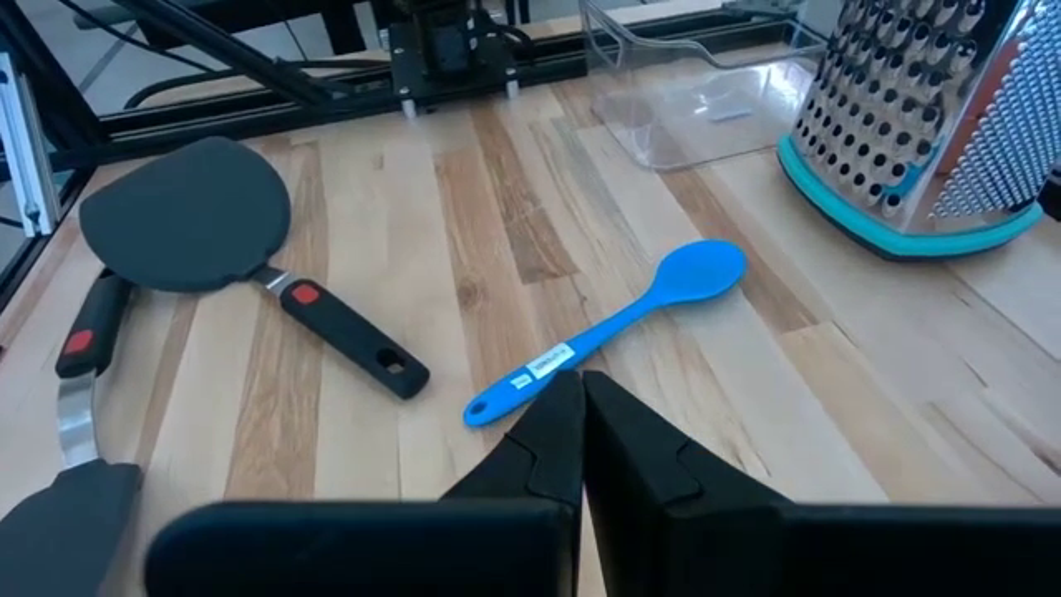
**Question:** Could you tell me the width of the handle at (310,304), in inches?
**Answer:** Approximately 0.9in.

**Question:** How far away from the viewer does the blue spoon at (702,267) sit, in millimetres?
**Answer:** Approximately 337mm.

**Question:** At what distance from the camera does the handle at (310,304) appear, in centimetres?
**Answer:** Approximately 32.9cm.

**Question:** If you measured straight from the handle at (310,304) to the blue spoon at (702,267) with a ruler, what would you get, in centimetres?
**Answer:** Approximately 24.3cm.

